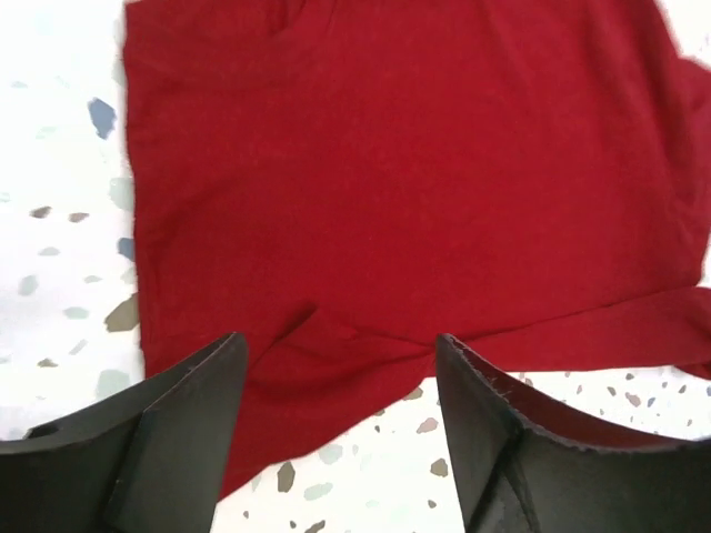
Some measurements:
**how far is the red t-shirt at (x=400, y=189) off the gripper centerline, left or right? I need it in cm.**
Right by 3.7 cm

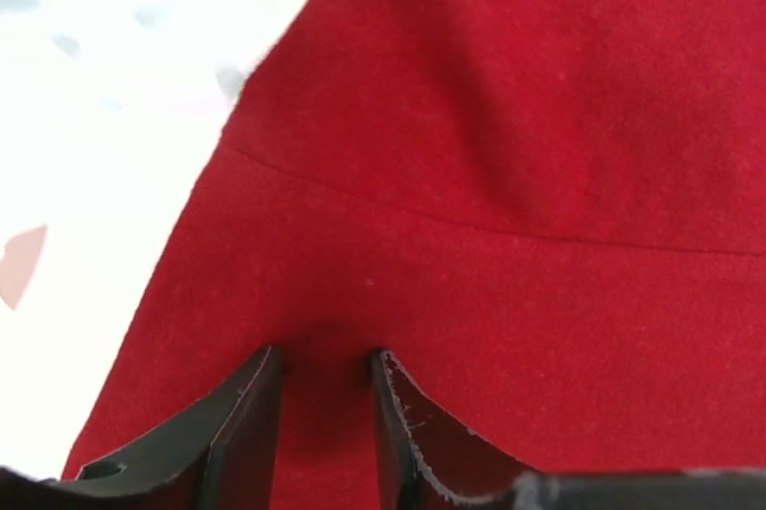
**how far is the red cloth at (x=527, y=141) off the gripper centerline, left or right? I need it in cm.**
Right by 5.0 cm

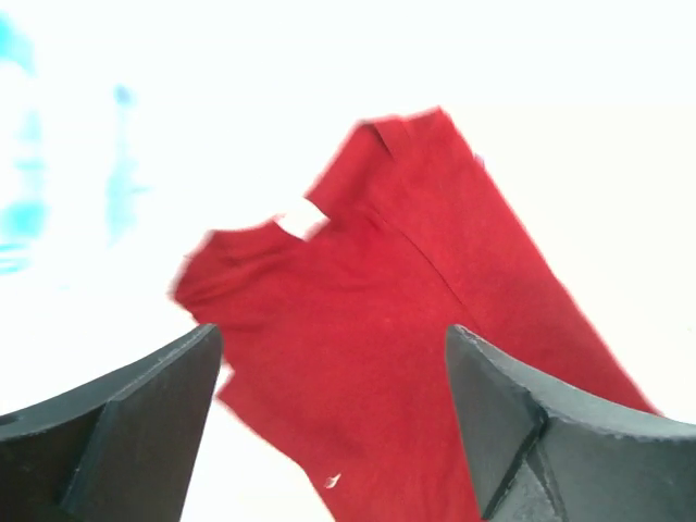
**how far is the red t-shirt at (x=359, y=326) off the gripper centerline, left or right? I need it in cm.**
Right by 1.2 cm

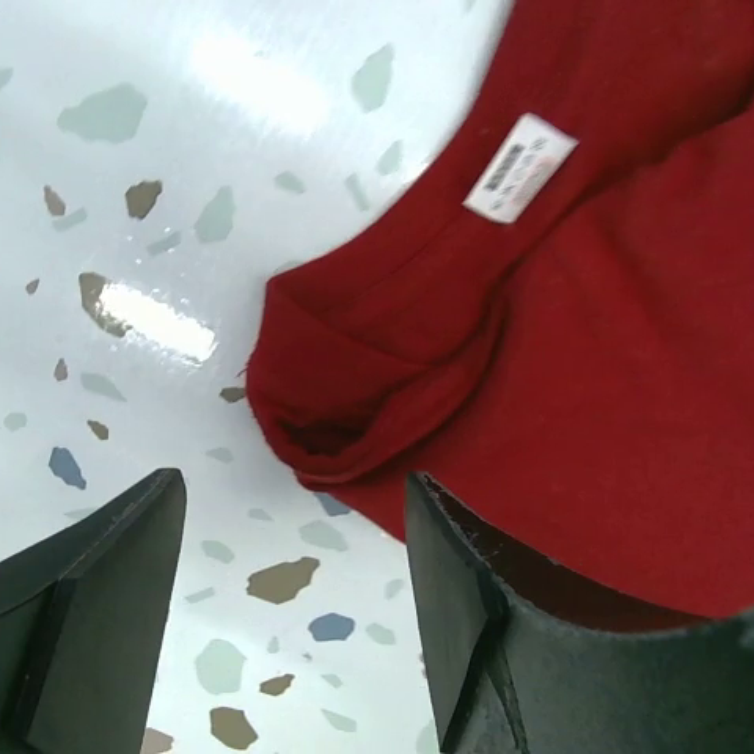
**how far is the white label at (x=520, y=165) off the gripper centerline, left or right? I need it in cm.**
Right by 6.1 cm

